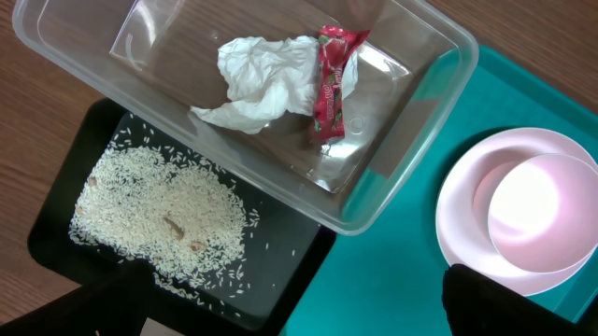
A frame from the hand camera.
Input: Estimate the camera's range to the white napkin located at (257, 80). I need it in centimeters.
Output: 28.6cm
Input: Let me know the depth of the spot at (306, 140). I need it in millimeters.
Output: 329mm
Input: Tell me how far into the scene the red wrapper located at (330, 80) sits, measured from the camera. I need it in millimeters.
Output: 267mm
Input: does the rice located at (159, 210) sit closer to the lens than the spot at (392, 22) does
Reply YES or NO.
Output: NO
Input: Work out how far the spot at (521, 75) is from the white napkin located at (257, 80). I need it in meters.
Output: 0.276m
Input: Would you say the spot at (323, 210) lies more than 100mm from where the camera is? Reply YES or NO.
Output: YES
